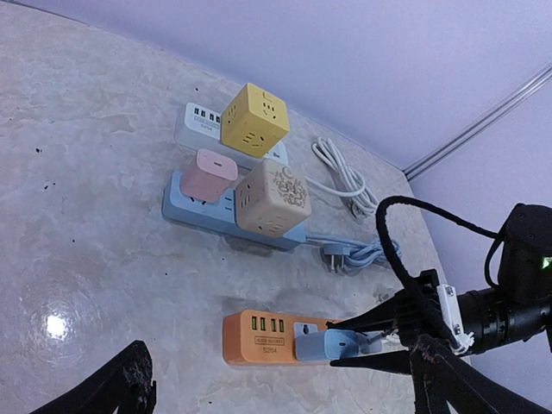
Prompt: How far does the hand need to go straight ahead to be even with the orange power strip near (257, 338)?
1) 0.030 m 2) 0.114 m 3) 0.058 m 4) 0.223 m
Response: 2)

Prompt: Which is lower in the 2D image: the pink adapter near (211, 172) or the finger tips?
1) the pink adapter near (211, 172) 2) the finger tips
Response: 2)

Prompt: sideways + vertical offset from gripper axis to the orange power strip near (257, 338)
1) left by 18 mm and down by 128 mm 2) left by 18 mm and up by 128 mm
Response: 1)

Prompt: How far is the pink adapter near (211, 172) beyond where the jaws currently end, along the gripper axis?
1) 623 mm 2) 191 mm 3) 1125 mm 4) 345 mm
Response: 2)

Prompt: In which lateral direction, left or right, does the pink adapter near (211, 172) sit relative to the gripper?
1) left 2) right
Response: 1)

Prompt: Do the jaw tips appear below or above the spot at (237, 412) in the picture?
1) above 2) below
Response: 1)

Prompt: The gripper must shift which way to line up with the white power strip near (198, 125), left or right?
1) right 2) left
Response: 2)

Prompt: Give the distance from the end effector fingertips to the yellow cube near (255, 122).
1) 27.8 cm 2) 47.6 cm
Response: 1)

